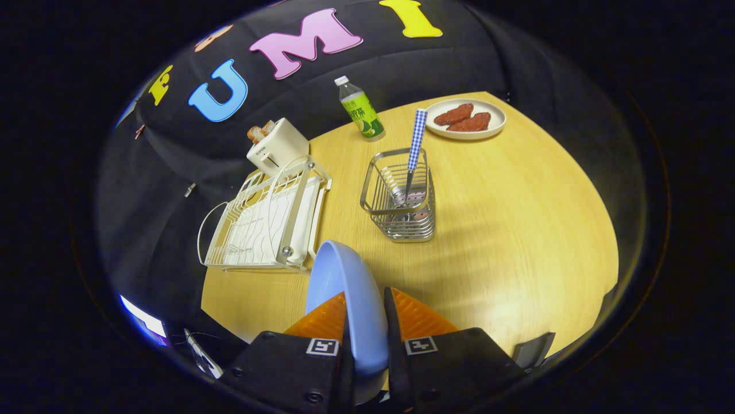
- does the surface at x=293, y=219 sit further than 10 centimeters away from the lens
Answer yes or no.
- yes
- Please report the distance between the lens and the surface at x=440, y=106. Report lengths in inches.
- Approximately 15.6 inches.
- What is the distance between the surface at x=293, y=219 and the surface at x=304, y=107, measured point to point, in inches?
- I get 23.0 inches.
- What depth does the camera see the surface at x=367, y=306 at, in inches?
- Looks like 3.8 inches.
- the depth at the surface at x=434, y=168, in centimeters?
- The camera is 31.9 centimeters from the surface at x=434, y=168.
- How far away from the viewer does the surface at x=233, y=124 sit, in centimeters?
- I'd estimate 56.2 centimeters.
